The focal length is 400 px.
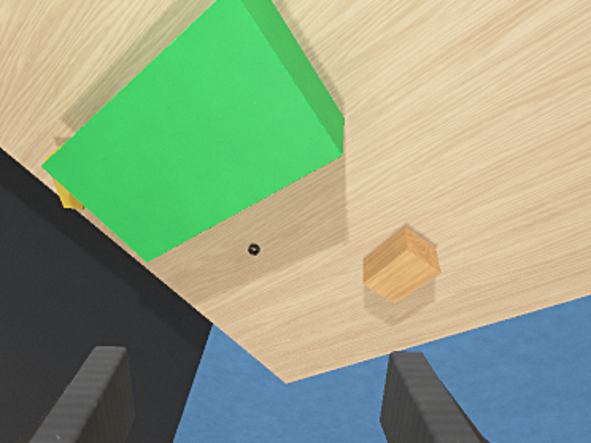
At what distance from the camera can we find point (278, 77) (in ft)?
0.973

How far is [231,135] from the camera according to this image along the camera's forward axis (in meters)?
0.327

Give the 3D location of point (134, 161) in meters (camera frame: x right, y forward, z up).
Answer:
(-0.144, 0.350, 0.053)

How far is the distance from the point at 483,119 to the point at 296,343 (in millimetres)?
387

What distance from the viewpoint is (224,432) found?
2.465m

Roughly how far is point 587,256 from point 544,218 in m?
0.072

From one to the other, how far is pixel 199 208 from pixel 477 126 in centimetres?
25.9

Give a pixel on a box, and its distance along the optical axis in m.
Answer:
[204, 127], 0.325 m

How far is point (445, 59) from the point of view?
35.2 cm

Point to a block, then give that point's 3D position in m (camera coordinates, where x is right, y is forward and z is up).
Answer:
(401, 265), at (0.109, 0.434, -0.048)

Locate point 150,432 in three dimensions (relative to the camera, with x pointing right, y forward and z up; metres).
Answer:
(-0.284, 0.728, -0.411)

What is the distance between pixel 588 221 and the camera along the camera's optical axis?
42.6 cm

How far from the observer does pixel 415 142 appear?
0.395 metres

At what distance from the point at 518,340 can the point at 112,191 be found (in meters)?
1.708

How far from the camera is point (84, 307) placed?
74.0 centimetres

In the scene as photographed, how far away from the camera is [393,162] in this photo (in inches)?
16.11
